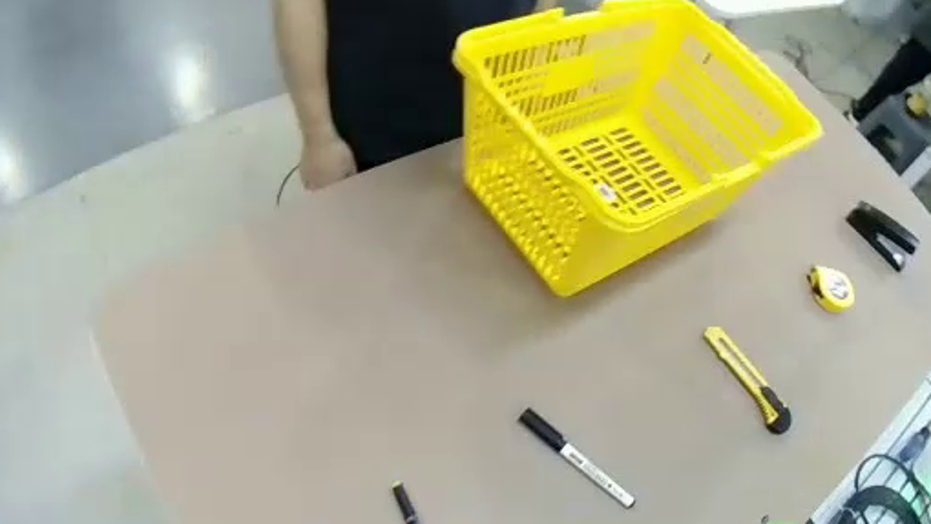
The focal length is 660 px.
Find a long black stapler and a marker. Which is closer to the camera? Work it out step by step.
Long black stapler: pixel (889, 240), depth ≈ 89.2 cm
Marker: pixel (528, 419), depth ≈ 62.2 cm
Compare the depths: 62.2 < 89.2
Closer: marker
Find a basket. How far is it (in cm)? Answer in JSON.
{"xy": [621, 121], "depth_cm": 84.1}
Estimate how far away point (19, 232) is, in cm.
140.0
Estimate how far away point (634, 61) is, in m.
0.761
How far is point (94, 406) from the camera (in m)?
1.286
